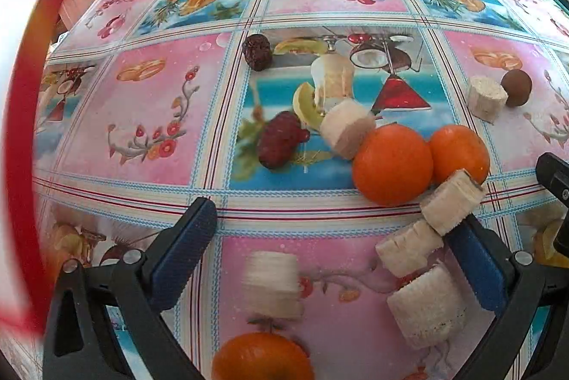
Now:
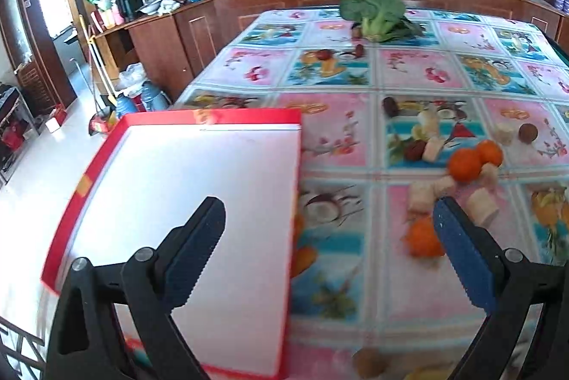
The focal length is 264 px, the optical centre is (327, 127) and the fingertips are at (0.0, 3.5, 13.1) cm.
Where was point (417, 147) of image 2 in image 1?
[284, 131]
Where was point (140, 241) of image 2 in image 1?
out of view
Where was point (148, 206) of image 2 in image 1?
out of view
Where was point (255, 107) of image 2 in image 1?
[87, 79]
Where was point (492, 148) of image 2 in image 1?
[466, 147]
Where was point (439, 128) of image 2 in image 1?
[353, 89]
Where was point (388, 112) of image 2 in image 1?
[251, 62]
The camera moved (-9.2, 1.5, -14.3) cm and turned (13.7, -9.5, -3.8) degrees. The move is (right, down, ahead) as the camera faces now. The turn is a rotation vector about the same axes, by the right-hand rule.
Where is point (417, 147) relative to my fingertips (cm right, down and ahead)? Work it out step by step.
In image 1: (284, 131)
Lens distortion: small
Without the rotation = (284, 131) rotated by (-13.7, 9.5, 3.8) degrees = (325, 194)
Shift in x = 325 - 417 = -92 px
Pixels from centre = 325 - 327 = -2 px
Depth = (focal length * move right - pixels from centre * move ahead) / shift = (264 * (-9.2) - (-2) * (-14.3)) / (-92) = (-2428.8 - 28.6) / (-92) = -2457.4 / (-92) = 26.7 cm
Right of the camera ~ 9.5 cm
Down from the camera ~ 2.1 cm
Offset = (right, down, depth) - fingertips = (9.5, 2.1, 26.7) - (0.0, 3.5, 13.1) = (9.5, -1.4, 13.6) cm
Between the fingers? no
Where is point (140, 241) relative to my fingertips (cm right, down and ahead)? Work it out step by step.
In image 1: out of view, so can't triangulate
Depth by eye ~ 18.5 cm
Right of the camera ~ -17.7 cm
Down from the camera ~ 10.8 cm
Offset = (right, down, depth) - fingertips = (-17.7, 10.8, 18.5) - (0.0, 3.5, 13.1) = (-17.7, 7.3, 5.4) cm
Between the fingers? no
